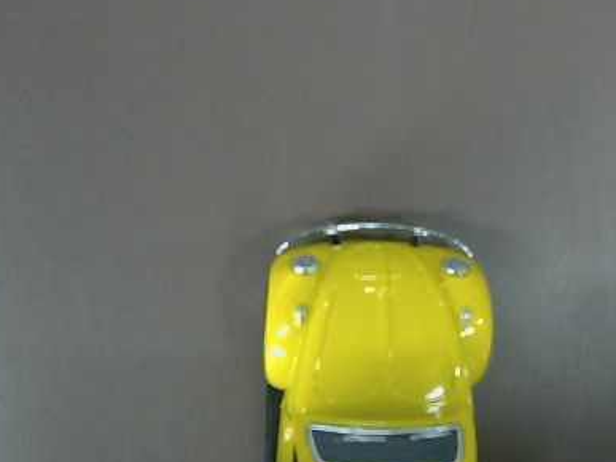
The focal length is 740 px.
(1) What distance is the surface at (242, 386) from the camera at? No need to be exact. Reply in plain English.
Solution: 168 mm.
(2) How far from the camera would you say the yellow car @ (374, 405) is? No need to be exact. Reply in plain English.
Solution: Close to 139 mm.
(3) Depth of the surface at (99, 416) from the viewer? No need to be exact. Reply in plain English.
Solution: Roughly 167 mm from the viewpoint.
(4) What's the distance from my viewpoint to the surface at (534, 147)? No need to be exact. Reply in plain English.
Solution: Looks like 167 mm.
(5) depth from camera for the surface at (156, 413)
No need to be exact. Reply in plain English.
Solution: Approximately 167 mm.
